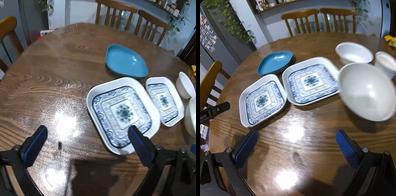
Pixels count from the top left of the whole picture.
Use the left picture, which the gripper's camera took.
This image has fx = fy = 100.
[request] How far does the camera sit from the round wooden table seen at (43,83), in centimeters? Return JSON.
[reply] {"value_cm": 21.0}
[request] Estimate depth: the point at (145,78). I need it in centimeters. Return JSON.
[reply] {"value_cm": 28.6}
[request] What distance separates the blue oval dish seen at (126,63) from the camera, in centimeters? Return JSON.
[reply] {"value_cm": 28.6}
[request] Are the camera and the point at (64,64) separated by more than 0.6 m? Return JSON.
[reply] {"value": false}
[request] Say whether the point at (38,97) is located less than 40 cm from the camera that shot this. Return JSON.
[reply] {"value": true}
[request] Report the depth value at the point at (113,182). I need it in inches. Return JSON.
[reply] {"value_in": 5.5}
